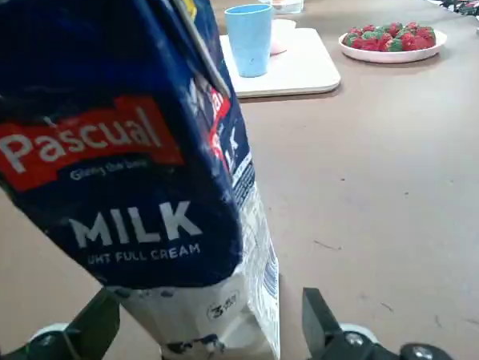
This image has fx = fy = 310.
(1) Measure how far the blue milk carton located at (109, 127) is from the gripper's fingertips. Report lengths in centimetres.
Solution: 10.7 centimeters
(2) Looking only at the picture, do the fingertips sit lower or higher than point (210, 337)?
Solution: higher
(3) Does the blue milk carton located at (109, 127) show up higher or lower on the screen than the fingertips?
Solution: higher
